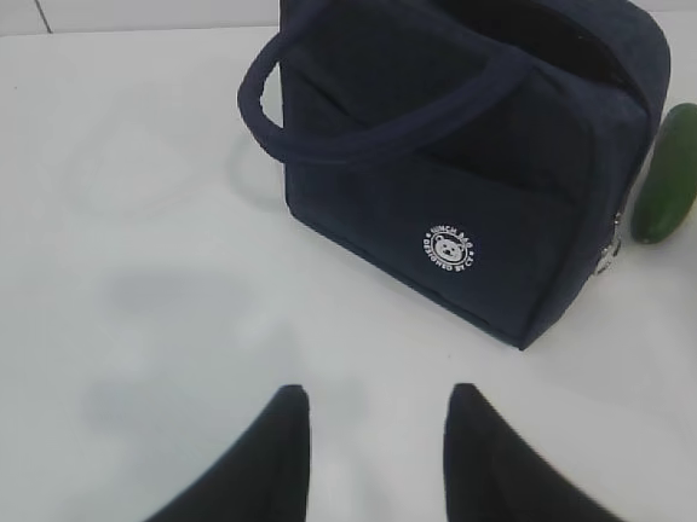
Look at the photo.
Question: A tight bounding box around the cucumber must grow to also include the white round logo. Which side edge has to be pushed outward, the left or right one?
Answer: left

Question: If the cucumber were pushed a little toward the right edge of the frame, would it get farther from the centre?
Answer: yes

